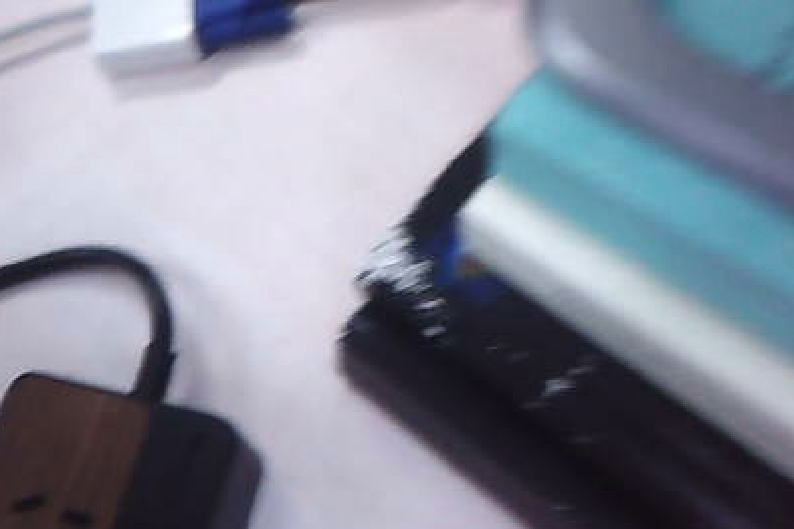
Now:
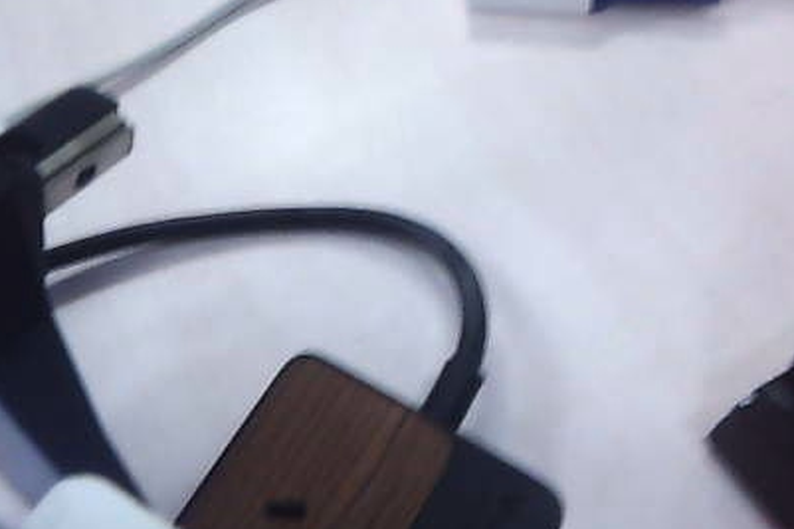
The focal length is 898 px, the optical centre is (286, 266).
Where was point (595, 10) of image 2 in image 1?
[206, 56]
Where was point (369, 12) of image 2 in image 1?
[30, 95]
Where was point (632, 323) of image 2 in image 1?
[280, 285]
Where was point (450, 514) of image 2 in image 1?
[154, 465]
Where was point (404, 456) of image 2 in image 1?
[112, 434]
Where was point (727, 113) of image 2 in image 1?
[317, 109]
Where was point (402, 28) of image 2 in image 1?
[60, 102]
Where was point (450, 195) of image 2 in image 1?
[126, 225]
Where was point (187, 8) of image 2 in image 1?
out of view
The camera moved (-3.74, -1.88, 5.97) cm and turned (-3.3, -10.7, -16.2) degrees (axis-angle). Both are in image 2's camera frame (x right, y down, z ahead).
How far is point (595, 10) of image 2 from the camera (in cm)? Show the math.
In image 1: (206, 56)
Lens distortion: small
Corrected for the turn = (206, 56) rotated by (3.3, 10.7, 16.2) degrees = (443, 9)
Shift in x = 443 − 595 = -152 px
Pixels from centre = 443 − 286 = 157 px
Depth = (focal length × move right − pixels from centre × move ahead) / shift = (898 × (-3.74) − 157 × 5.97) / (-152) = (-3358.52 − 937.29) / (-152) = -4295.81 / (-152) = 28.3 cm
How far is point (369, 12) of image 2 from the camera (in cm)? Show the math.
In image 1: (30, 95)
Lens distortion: small
Corrected for the turn = (30, 95) rotated by (3.3, 10.7, 16.2) degrees = (263, 6)
Shift in x = 263 − 369 = -106 px
Pixels from centre = 263 − 286 = -23 px
Depth = (focal length × move right − pixels from centre × move ahead) / shift = (898 × (-3.74) − (-23) × 5.97) / (-106) = (-3358.52 − (-137.31)) / (-106) = -3221.21 / (-106) = 30.4 cm
